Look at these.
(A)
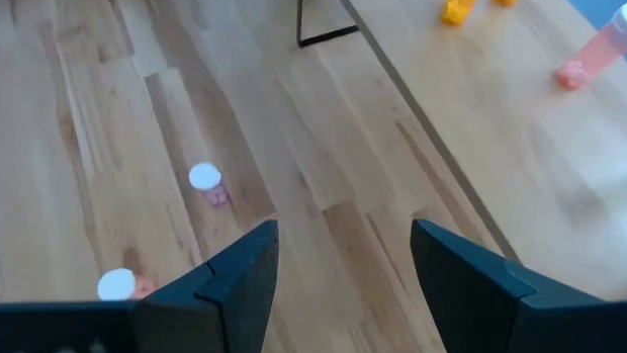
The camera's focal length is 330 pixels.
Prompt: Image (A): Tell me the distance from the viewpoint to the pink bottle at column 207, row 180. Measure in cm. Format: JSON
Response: {"estimate_cm": 30.4}

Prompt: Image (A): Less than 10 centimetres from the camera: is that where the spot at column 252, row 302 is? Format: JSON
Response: {"estimate": true}

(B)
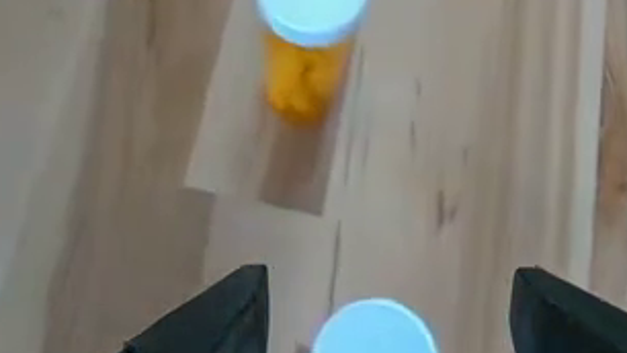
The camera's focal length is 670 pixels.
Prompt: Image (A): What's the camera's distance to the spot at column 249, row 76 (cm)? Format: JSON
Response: {"estimate_cm": 42.6}

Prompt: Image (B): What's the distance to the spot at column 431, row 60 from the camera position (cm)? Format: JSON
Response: {"estimate_cm": 22.8}

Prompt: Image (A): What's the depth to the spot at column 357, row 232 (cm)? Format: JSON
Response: {"estimate_cm": 35.8}

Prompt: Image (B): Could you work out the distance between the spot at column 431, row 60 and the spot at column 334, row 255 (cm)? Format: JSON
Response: {"estimate_cm": 7.6}

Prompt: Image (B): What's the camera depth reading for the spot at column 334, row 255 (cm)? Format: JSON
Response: {"estimate_cm": 20.7}

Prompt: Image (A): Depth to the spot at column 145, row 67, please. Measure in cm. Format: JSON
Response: {"estimate_cm": 42.1}

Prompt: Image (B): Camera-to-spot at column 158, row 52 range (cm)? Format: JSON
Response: {"estimate_cm": 22.2}

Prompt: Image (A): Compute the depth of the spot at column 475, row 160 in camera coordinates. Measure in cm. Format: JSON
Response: {"estimate_cm": 22.9}

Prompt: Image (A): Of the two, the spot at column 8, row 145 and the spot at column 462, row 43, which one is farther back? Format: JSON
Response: {"estimate": "spot at column 8, row 145"}

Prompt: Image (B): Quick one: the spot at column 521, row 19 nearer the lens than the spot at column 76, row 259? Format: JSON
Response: {"estimate": false}

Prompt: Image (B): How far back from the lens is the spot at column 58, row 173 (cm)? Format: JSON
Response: {"estimate_cm": 20.8}

